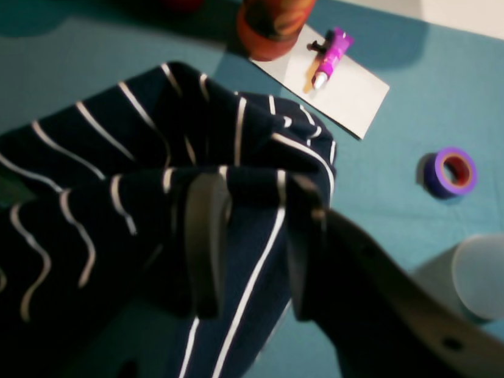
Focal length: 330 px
- Reading this photo right to left, which comes first, the purple tube or the purple tape roll?
= the purple tape roll
- In a horizontally flipped, selfie-style version of this photo, is the purple tape roll on the right or left?
= left
- Reading the picture as a north-up map, is the purple tube further north than the purple tape roll?
= yes
